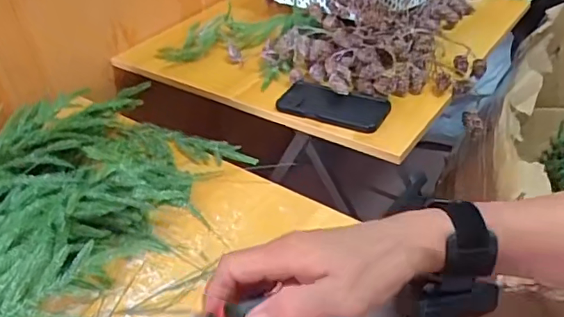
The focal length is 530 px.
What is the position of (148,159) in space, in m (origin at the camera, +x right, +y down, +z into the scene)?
(-0.178, 0.001, 0.727)

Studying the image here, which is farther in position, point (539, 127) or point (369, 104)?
point (539, 127)

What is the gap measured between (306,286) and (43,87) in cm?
76.6

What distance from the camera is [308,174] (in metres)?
1.093

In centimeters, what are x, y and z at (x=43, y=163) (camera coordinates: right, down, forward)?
(-26.9, 0.6, 62.1)

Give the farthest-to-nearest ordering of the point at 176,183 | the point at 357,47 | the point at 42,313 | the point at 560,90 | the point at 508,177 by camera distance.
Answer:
the point at 560,90 > the point at 357,47 > the point at 508,177 > the point at 176,183 > the point at 42,313

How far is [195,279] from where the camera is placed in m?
0.578

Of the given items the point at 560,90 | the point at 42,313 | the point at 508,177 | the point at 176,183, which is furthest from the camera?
the point at 560,90

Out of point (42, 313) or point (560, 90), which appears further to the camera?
point (560, 90)

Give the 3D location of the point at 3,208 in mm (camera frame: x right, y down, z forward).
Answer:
(-287, 52, 572)

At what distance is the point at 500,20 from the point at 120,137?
755 millimetres

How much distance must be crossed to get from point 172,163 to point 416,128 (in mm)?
342

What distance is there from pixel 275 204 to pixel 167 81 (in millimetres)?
348

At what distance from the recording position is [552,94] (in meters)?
1.198

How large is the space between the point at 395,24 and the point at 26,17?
1.872 ft

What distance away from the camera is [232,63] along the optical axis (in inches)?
36.04

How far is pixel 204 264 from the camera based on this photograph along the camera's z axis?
0.595 m

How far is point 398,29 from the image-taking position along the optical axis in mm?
839

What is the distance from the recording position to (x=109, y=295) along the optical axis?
1.885 ft

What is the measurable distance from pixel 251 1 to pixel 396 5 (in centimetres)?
32.7

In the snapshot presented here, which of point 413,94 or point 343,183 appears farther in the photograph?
point 343,183

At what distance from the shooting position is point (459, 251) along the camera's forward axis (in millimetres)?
339

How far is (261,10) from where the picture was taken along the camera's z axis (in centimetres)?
111.1
